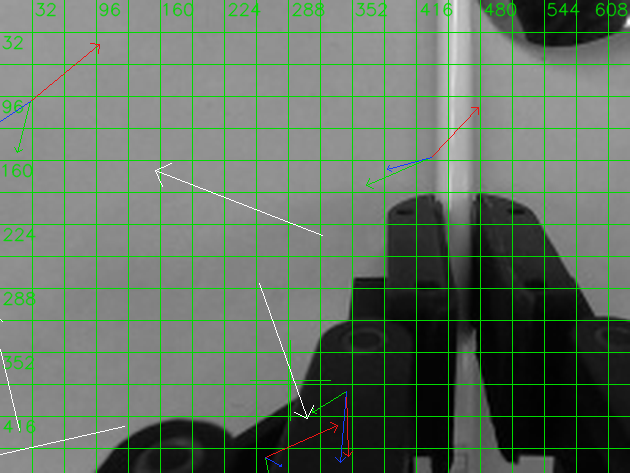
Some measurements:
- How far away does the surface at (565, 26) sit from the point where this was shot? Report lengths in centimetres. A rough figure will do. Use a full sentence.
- The scene depth at the surface at (565, 26) is 10 cm.
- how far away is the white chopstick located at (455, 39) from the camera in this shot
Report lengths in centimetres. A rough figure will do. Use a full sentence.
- In this image, the depth of the white chopstick located at (455, 39) is roughly 11 cm.
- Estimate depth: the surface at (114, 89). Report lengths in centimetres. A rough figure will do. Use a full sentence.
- Measured from the camera, the surface at (114, 89) is 12 cm away.
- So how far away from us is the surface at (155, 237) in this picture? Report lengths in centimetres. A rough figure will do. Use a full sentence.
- The surface at (155, 237) lies at roughly 12 cm from the camera.
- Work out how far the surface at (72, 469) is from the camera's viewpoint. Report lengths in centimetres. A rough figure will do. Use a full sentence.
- The surface at (72, 469) appears at a camera distance of 12 cm.
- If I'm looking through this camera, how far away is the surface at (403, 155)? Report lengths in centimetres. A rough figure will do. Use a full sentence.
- The surface at (403, 155) appears at a camera distance of 11 cm.
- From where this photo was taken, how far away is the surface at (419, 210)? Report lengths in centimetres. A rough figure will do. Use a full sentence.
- Along the camera's viewing axis, the surface at (419, 210) is 9 cm out.
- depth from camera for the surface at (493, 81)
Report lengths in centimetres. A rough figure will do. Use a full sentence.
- The surface at (493, 81) sits 11 cm from the camera.
